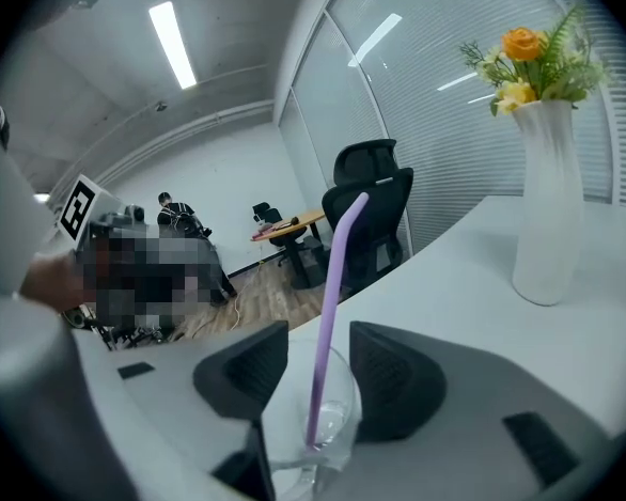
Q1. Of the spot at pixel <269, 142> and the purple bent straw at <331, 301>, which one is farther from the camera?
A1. spot at pixel <269, 142>

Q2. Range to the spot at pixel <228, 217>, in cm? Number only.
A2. 278.3

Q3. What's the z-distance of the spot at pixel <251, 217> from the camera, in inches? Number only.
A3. 114.0

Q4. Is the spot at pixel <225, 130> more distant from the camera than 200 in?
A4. no

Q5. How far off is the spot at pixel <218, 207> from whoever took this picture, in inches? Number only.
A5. 106.2

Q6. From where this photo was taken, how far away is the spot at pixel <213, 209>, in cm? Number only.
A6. 267.7

